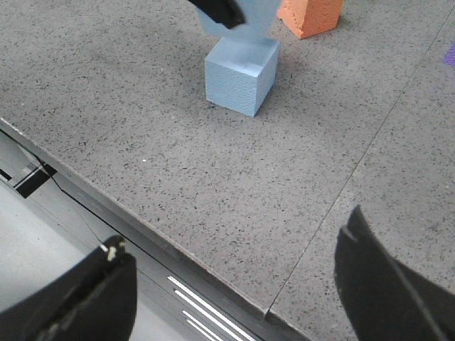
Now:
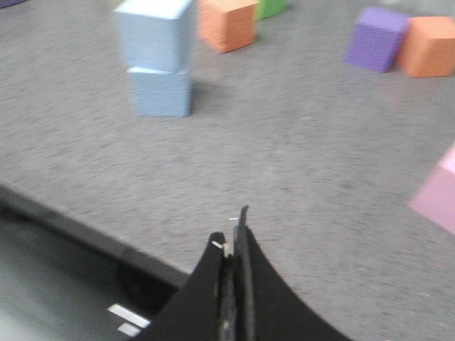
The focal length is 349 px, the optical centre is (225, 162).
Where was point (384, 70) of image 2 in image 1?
out of view
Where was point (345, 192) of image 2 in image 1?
[428, 233]
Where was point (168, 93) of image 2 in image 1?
[244, 94]
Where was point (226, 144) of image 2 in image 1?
[299, 157]
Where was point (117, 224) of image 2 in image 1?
[185, 240]
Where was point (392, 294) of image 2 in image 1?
out of view
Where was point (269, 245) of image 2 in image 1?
hidden
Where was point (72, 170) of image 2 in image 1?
[141, 171]
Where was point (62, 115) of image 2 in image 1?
[132, 103]
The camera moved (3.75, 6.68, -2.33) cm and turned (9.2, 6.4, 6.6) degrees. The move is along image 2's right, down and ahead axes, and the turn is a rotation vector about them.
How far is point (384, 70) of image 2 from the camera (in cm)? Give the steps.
In image 1: out of view, so can't triangulate
Estimated depth: about 50.3 cm
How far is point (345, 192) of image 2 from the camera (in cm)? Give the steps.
In image 1: (428, 233)
Lens distortion: small
Without the rotation = (428, 233) rotated by (-9.2, -6.4, -6.6) degrees = (395, 266)
Disparity in y = 266 - 192 = 74 px
Pixels from centre = 266 - 162 = 104 px
Depth = (focal length * move down - pixels from centre * move ahead) / disparity = (349 * 6.68 - 104 * (-2.33)) / 74 = (2331.32 - (-242.32)) / 74 = 2573.64 / 74 = 34.8 cm
